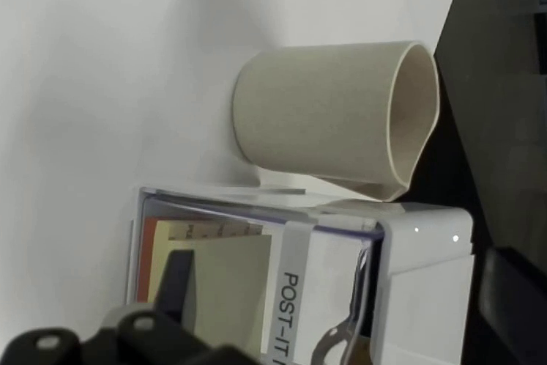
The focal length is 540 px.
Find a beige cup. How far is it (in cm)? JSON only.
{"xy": [334, 102], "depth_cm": 28.2}
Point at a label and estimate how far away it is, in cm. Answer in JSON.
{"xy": [294, 241], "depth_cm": 21.0}
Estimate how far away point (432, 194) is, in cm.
291.3
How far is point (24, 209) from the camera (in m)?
0.23
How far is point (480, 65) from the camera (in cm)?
331.9
